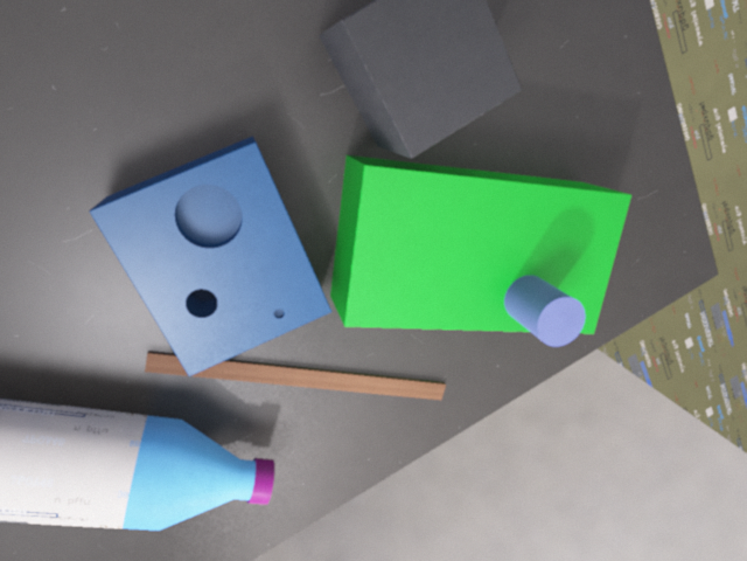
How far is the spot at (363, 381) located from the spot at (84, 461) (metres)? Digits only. 0.189
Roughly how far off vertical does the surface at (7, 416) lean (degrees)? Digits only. 11
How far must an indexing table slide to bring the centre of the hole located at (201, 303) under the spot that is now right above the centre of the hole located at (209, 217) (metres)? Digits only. 0.052
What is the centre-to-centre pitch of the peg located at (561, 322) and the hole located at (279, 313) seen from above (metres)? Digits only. 0.162
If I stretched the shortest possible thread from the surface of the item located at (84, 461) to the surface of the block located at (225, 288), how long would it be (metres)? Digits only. 0.043
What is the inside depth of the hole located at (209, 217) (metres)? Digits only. 0.010
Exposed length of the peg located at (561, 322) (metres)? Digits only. 0.042
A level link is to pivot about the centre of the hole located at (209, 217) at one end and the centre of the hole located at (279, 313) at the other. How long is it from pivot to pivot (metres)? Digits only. 0.072
